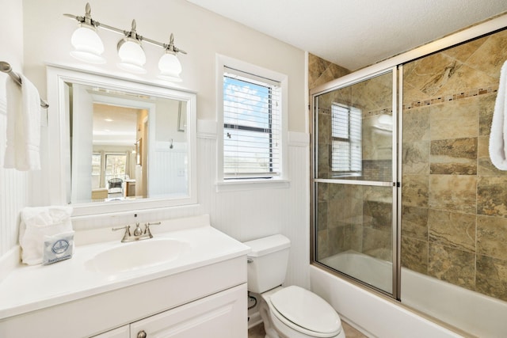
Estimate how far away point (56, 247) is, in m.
0.932
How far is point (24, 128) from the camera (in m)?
0.749
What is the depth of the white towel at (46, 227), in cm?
94.6
